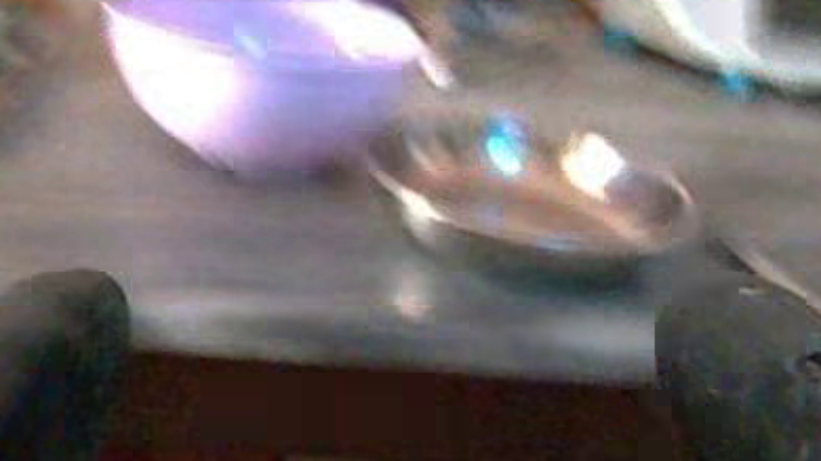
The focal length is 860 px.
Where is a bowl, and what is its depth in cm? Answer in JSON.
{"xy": [272, 76], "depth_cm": 34.8}
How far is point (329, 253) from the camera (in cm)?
31.4
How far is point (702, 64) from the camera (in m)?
0.593
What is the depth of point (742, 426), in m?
0.079
